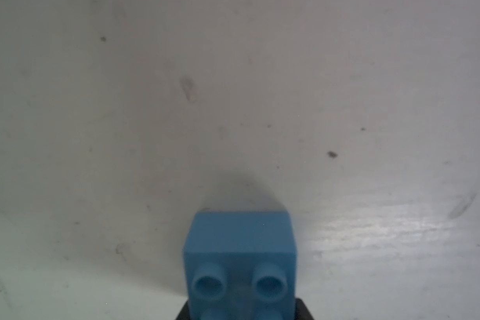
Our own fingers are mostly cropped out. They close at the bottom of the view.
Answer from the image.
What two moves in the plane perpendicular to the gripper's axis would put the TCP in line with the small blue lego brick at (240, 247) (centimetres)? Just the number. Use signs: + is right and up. [-0.2, 3.5]
